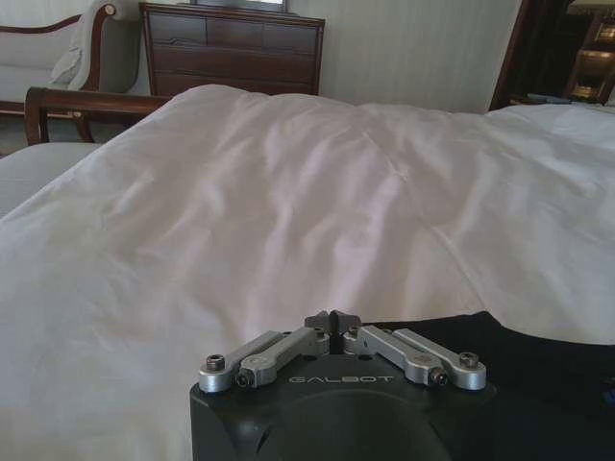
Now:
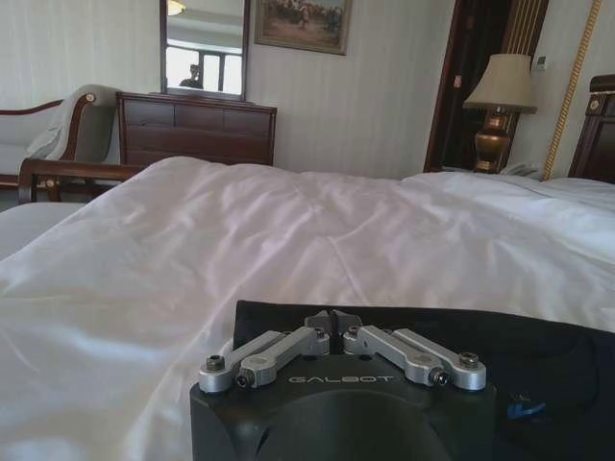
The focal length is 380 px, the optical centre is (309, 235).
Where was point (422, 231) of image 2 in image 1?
[567, 212]
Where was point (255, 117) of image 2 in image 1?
[299, 32]
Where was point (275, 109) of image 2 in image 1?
[323, 22]
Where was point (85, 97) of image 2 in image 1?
[103, 9]
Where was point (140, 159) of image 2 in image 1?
[172, 85]
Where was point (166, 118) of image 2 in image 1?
[197, 35]
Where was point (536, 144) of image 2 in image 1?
out of view
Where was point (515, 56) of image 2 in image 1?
out of view
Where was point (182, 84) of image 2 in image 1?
out of view
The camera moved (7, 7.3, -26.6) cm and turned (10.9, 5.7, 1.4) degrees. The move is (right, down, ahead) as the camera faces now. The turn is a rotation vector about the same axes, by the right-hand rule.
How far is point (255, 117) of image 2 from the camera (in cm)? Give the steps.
Same point in image 1: (299, 32)
Lens distortion: small
Without the rotation = (299, 32) rotated by (-10.9, -5.7, -1.4) degrees = (259, 117)
Disparity in x = 259 - 255 = 4 px, too small to triangulate
Depth by eye ~ 291.9 cm
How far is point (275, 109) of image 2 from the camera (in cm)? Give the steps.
Same point in image 1: (323, 22)
Lens distortion: small
Without the rotation = (323, 22) rotated by (-10.9, -5.7, -1.4) degrees = (281, 109)
Disparity in x = 281 - 275 = 6 px, too small to triangulate
Depth by eye ~ 294.3 cm
